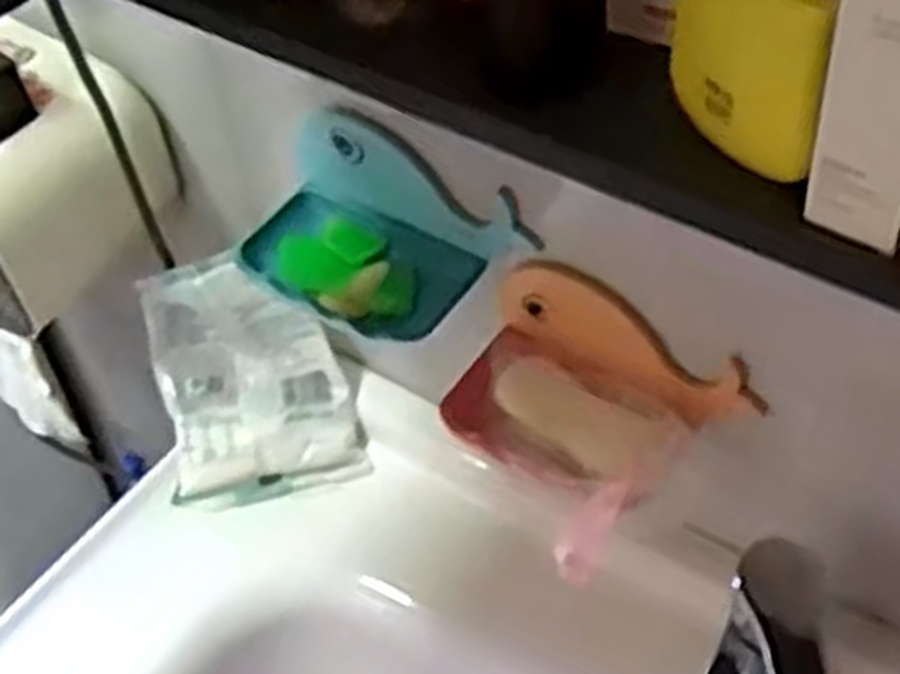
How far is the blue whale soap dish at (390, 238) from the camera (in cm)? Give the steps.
Opposite edges: (301, 129), (542, 250)
Real size ≈ 14.3 cm
Apparent size = √((542 - 301)² + (250 - 129)²) = 270 px
Focal length ≈ 1210 px
Depth = focal length · real size / apparent size = 1210 · 14.3 / 270 = 64.1 cm
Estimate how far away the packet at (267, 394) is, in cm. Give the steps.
Opposite edges: (220, 253), (275, 493)
Real size ≈ 15.8 cm
Apparent size = √((275 - 220)² + (493 - 253)²) = 246 px
Depth = focal length · real size / apparent size = 1210 · 15.8 / 246 = 77.7 cm
